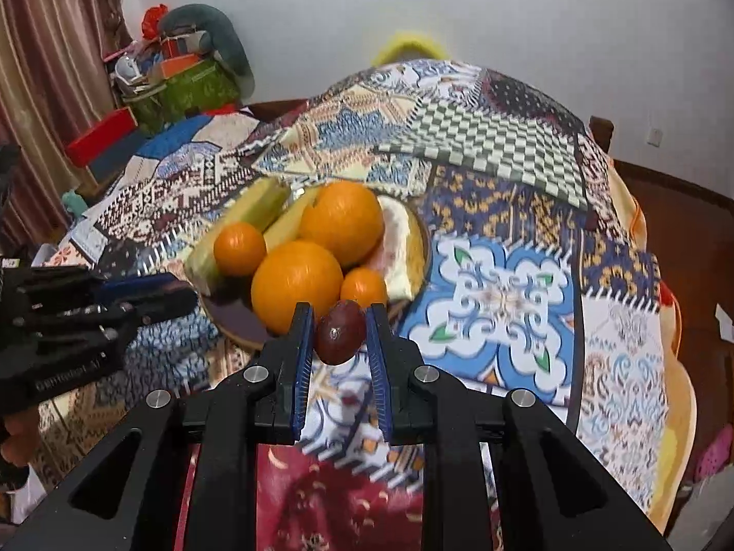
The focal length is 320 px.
Input: How wide is the small dark round fruit, for grasping purposes?
Output: 0.025 metres
Input: Calculate the distance from the patchwork cloth near x=506, y=147 to the plate near x=229, y=310.
(A) 0.596 metres
(B) 0.941 metres
(C) 0.239 metres
(D) 0.377 metres
Output: D
Input: I need to know which is nearer the camera, the small dark round fruit or the patchwork cloth near x=506, y=147.
(A) the small dark round fruit
(B) the patchwork cloth
Output: A
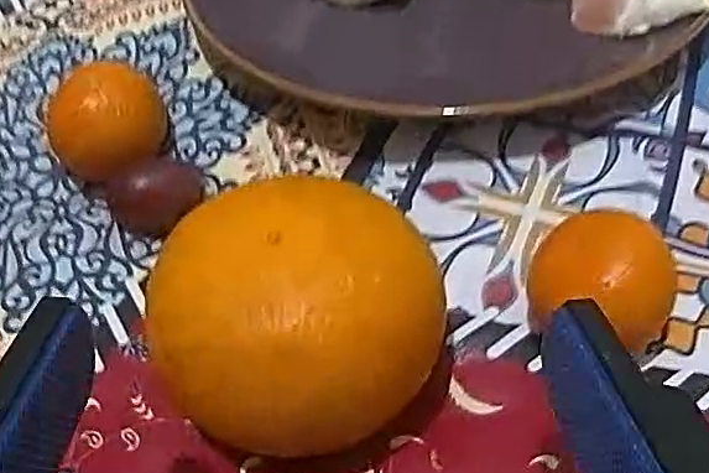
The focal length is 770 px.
Input: How wide is the large orange near x=290, y=300, for grasping purposes?
(A) 0.060 metres
(B) 0.098 metres
Output: A
Input: Calculate the distance from the large orange near x=290, y=300 to the dark round plate near x=475, y=37.
(A) 0.126 metres
(B) 0.023 metres
(C) 0.071 metres
(D) 0.040 metres
Output: A
Input: I need to know which is nearer the camera, the dark round plate or the large orange near x=290, y=300.
(A) the large orange
(B) the dark round plate
Output: A
